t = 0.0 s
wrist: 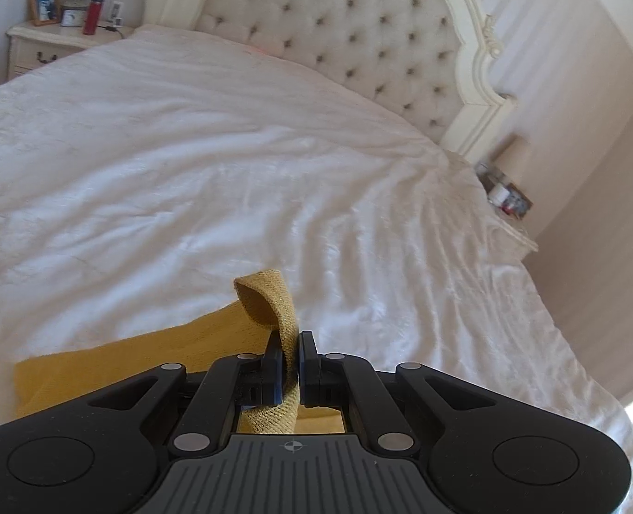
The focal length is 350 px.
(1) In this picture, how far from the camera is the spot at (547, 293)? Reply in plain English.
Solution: Somewhere near 173.4 cm.
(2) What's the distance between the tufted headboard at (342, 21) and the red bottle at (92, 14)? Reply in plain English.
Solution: Around 98.4 cm.
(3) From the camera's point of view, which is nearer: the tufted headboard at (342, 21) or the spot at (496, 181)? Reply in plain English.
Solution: Looks like the tufted headboard at (342, 21).
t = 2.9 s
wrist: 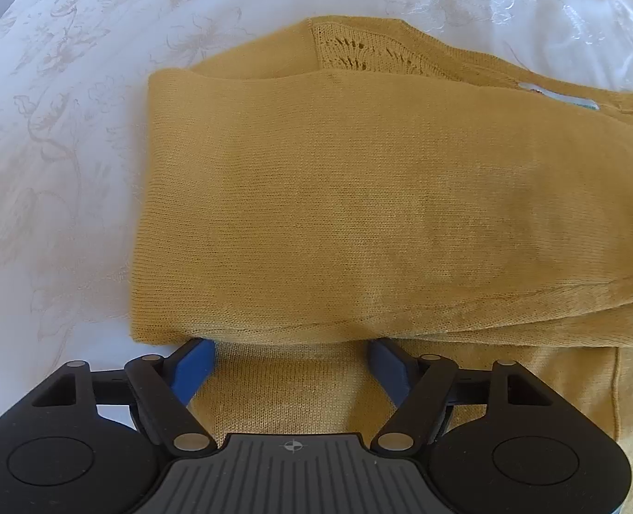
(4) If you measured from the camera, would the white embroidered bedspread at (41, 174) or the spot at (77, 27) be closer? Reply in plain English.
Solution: The white embroidered bedspread at (41, 174) is the nearer one.
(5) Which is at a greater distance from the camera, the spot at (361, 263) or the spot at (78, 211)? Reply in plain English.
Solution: It's the spot at (78, 211).
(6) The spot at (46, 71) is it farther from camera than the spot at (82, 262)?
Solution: yep
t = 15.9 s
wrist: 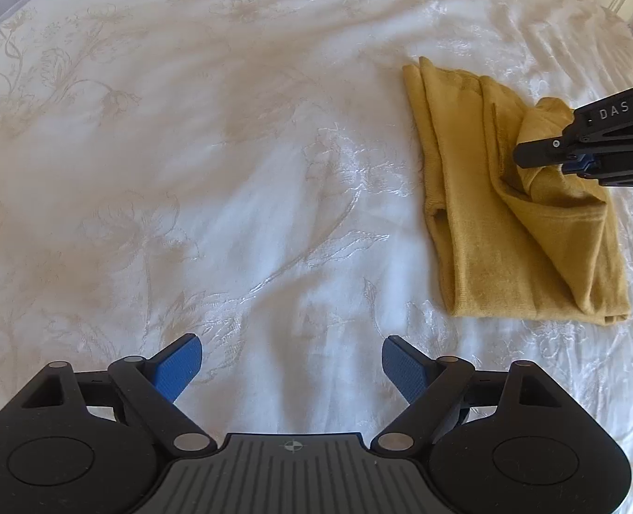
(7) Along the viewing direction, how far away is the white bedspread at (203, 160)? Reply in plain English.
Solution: It's roughly 20.2 cm from the lens.
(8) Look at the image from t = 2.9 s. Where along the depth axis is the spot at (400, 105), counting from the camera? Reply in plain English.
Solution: Somewhere near 13.1 cm.
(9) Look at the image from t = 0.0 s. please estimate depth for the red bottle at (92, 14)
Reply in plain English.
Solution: Depth: 84.7 cm.
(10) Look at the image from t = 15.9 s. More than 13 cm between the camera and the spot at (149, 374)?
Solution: nope
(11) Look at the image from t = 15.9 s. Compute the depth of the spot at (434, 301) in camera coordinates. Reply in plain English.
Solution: Roughly 20.5 cm.
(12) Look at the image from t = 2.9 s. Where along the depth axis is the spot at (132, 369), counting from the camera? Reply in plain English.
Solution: The camera is 8.4 cm from the spot at (132, 369).
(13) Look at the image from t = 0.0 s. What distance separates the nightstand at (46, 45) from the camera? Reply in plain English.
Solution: The nightstand at (46, 45) sits about 81.4 cm away.
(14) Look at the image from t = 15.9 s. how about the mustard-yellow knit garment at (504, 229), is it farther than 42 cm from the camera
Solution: nope
